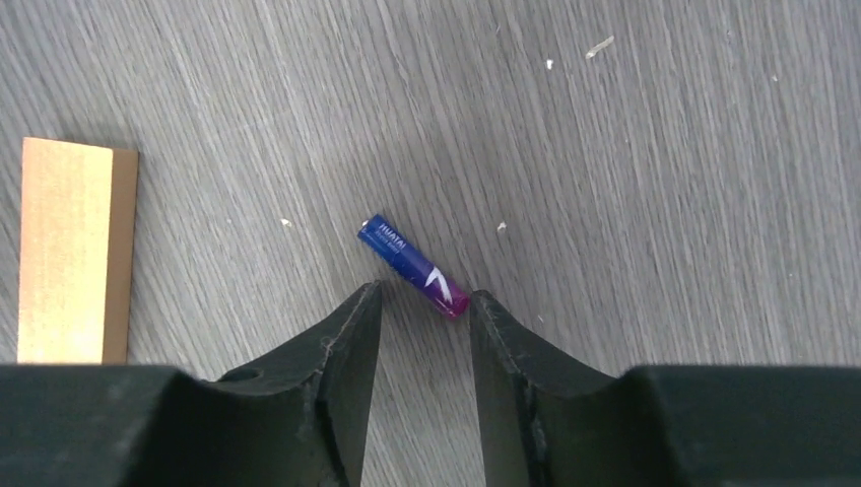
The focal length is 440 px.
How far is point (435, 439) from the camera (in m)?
0.16
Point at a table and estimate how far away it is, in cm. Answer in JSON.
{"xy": [660, 152], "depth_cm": 15.1}
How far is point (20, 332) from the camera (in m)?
0.13
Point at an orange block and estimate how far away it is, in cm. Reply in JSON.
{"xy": [70, 264], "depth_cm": 13.0}
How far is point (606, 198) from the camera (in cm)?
15.3
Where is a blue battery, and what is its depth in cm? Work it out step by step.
Position in the image: (407, 259)
Edge pixels: (364, 221), (463, 312)
Size in pixels = √((463 - 364)² + (312 - 221)²) = 134 px
Physical size ≈ 4.6 cm
Depth = focal length × physical size / size in pixels = 440 × 4.6 / 134 = 15.1 cm
